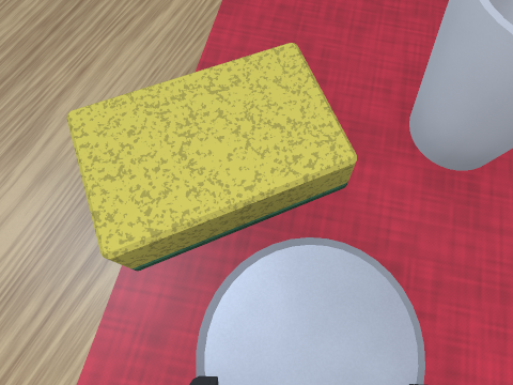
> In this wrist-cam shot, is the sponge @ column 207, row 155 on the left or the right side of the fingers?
Left
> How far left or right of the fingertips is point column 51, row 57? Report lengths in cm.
15.7 cm left
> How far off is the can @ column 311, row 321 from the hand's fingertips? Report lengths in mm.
21 mm
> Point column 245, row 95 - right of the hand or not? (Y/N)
N
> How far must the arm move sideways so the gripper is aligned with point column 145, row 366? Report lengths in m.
0.073 m left
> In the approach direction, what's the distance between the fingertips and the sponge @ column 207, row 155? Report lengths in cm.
6.0 cm
